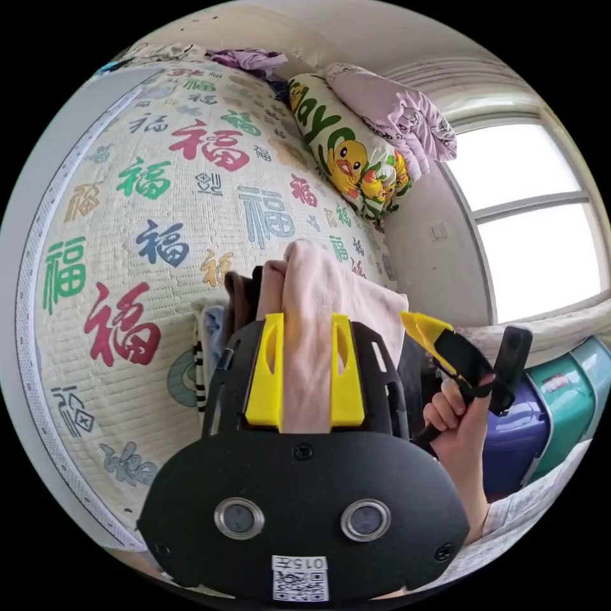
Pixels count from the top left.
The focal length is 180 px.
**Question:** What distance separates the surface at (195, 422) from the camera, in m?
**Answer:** 0.218 m

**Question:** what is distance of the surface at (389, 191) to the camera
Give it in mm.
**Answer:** 733 mm

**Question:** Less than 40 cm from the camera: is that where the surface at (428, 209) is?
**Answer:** no

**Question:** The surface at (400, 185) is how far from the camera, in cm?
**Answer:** 71.0 cm

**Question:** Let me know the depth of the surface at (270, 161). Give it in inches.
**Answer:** 17.4 in

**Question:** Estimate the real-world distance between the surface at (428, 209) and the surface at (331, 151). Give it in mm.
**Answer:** 716 mm

